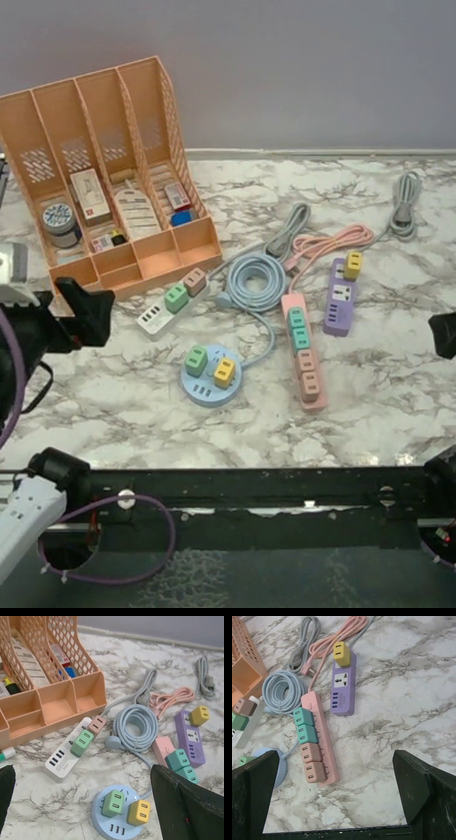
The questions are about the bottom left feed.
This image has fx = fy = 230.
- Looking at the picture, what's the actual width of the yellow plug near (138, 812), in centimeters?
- approximately 4.2 cm
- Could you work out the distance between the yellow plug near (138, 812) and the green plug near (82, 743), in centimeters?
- approximately 16.5 cm
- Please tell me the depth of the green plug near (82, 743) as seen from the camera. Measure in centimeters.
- approximately 45.2 cm
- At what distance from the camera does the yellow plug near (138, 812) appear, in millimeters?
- approximately 422 mm
